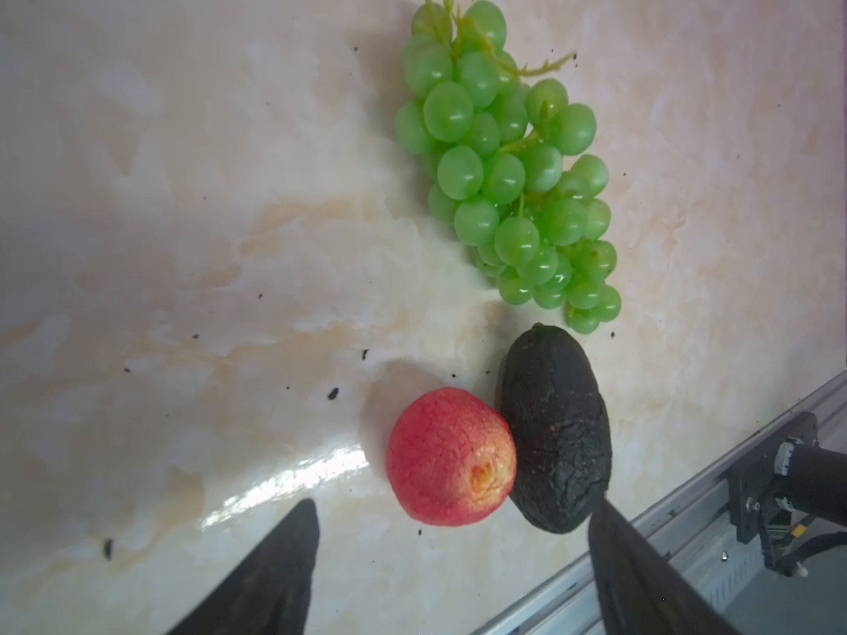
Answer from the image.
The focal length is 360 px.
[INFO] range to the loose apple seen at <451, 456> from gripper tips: 0.040 meters.
